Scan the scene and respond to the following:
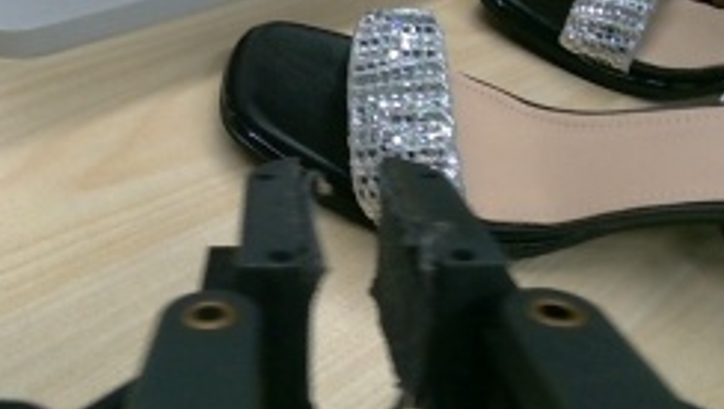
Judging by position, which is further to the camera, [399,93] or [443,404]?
[399,93]

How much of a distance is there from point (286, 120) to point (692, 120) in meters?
0.14

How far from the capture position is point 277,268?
75mm

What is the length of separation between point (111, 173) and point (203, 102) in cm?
4.9

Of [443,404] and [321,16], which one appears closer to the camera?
[443,404]

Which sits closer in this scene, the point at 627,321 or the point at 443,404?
the point at 443,404

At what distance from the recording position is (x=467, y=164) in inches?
8.75

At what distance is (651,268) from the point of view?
0.769 feet

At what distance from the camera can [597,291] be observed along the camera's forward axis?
22.1 centimetres

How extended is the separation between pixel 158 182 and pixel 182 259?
31 mm

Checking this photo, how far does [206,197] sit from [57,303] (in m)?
0.06

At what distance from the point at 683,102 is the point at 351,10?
0.499 ft

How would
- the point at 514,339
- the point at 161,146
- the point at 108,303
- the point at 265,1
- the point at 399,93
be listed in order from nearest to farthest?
the point at 514,339
the point at 108,303
the point at 399,93
the point at 161,146
the point at 265,1

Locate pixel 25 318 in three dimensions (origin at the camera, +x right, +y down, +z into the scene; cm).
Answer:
(-8.9, 3.0, 16.3)

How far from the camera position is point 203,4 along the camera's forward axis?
268 mm

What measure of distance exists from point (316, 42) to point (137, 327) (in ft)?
0.41

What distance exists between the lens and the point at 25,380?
0.501ft

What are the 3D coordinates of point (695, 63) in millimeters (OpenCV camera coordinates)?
(148, -64, 301)

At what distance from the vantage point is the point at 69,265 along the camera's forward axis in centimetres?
17.6

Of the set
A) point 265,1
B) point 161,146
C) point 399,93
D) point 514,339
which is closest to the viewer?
point 514,339

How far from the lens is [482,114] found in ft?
0.79

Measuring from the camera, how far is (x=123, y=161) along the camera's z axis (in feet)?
0.68

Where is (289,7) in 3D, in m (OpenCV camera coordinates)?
(-0.034, -0.091, 0.289)
